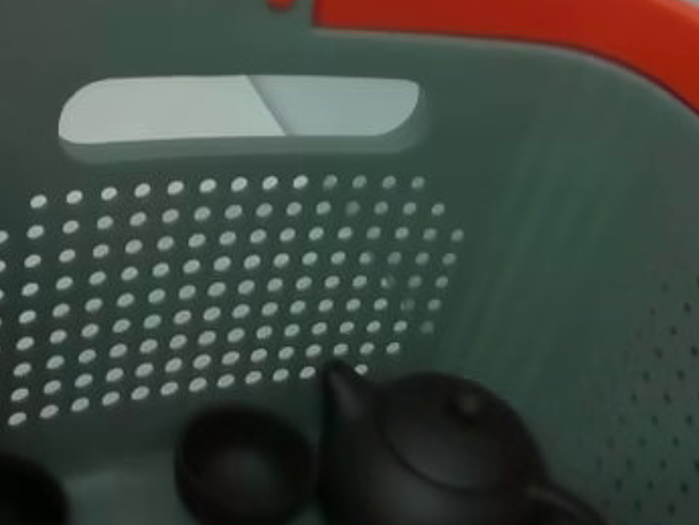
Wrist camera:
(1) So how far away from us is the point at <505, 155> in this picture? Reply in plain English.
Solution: The z-distance from the camera to the point at <505, 155> is 39.8 cm.
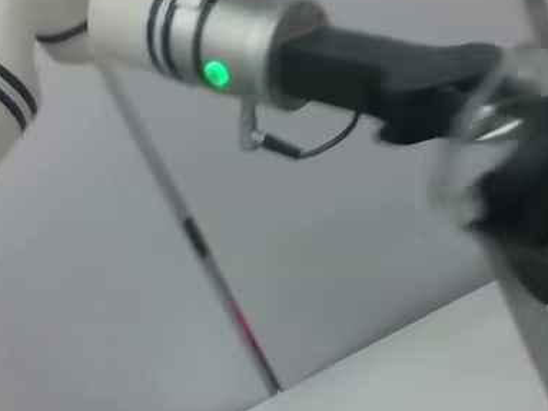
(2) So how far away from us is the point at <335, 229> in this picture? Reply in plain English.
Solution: The z-distance from the camera to the point at <335, 229> is 88.1 cm.
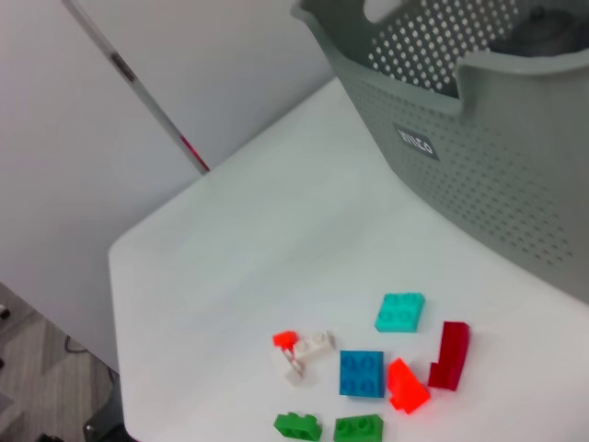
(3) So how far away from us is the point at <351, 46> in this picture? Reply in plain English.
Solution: The z-distance from the camera to the point at <351, 46> is 53.5 cm.
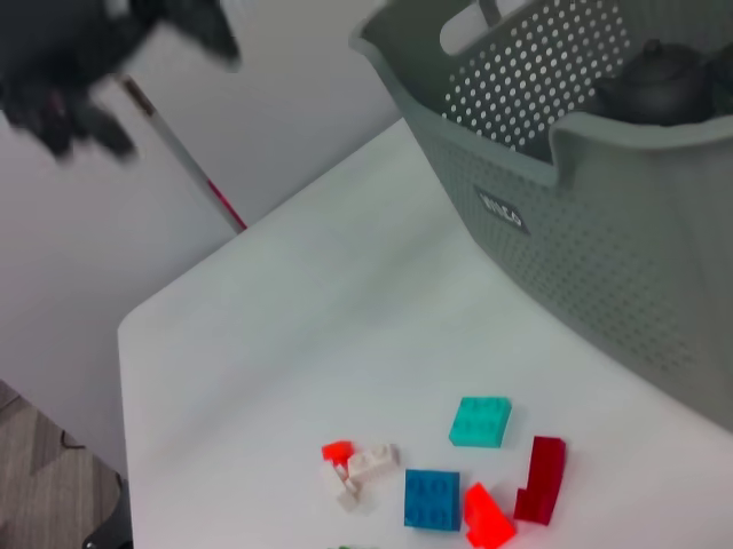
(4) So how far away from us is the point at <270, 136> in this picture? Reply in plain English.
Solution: The z-distance from the camera to the point at <270, 136> is 81.6 cm.
